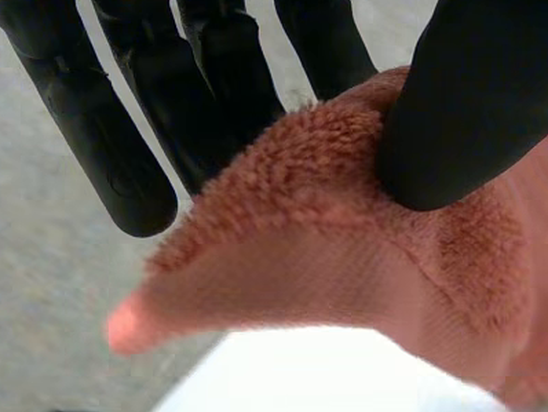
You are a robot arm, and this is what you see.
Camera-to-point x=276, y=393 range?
16.0 in
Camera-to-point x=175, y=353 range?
24.3 in
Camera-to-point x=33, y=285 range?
22.7 in
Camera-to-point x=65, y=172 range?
23.3 in
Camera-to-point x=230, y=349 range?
22.7 in
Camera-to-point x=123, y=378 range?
23.6 in
